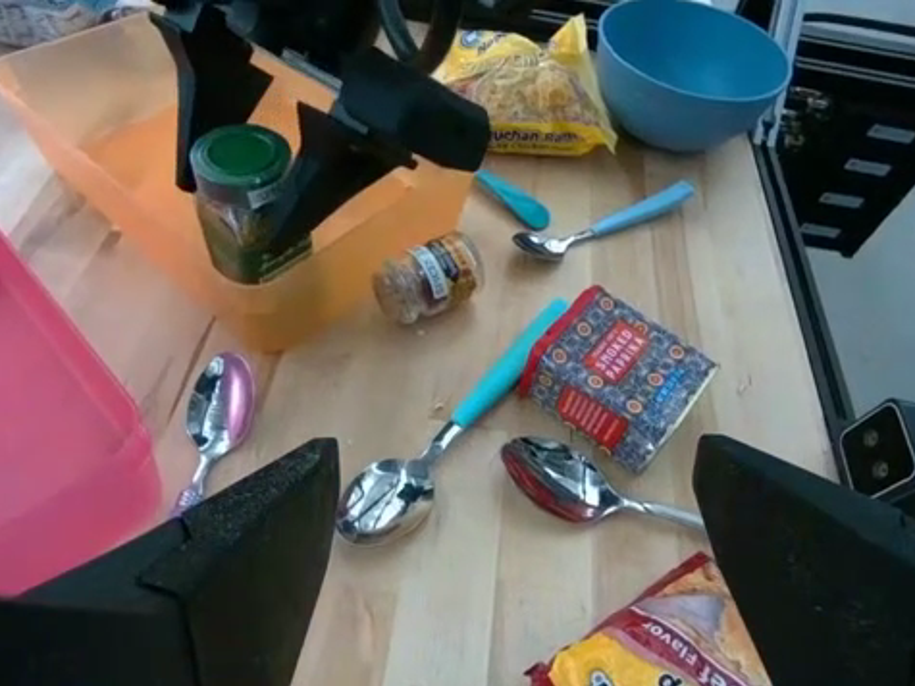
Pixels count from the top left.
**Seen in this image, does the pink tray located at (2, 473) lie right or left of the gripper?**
left

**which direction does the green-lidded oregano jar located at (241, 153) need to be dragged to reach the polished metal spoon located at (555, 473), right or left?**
right

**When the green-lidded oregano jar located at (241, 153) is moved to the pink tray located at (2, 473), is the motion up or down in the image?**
down

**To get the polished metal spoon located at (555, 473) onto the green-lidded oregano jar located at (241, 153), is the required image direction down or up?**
up

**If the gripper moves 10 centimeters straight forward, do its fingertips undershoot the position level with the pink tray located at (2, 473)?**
yes

